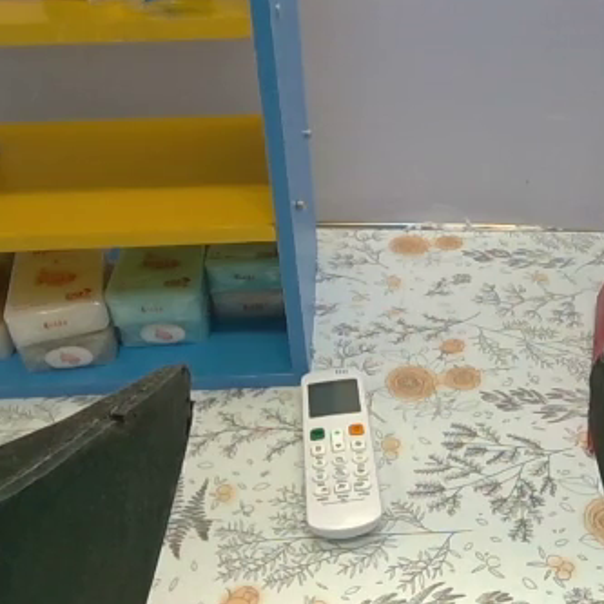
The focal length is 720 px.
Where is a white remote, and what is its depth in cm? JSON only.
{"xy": [345, 508], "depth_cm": 43.3}
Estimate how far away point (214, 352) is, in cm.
56.4
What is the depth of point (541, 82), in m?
0.68
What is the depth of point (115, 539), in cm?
11.0
